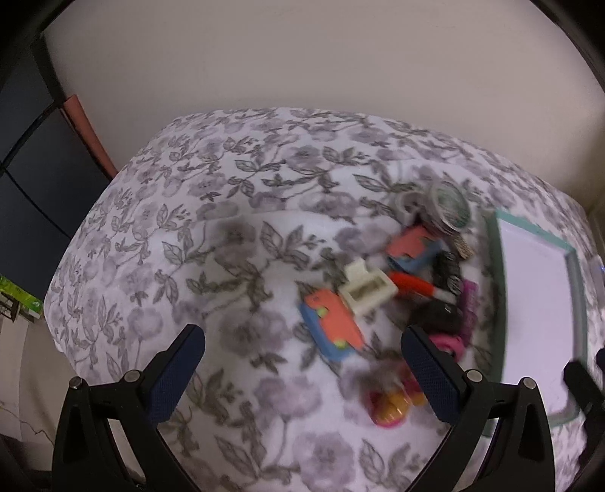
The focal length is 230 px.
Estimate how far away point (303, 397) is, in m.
0.198
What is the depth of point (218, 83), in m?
0.463
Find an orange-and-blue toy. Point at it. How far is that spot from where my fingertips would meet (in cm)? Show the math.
Where the fingertips would meet: at (301, 320), depth ≈ 13.1 cm
Orange-and-blue toy: at (337, 335), depth ≈ 20.7 cm
Forward = object depth − fingertip depth = 20.7 − 13.1 = 7.6 cm
Right of the fingertips ≈ 3.3 cm
Down from the fingertips ≈ 3.5 cm
Total distance = √(forward² + right² + down²) = √(7.6² + 3.3² + 3.5²) = 9.0 cm
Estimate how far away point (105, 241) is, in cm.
33.7
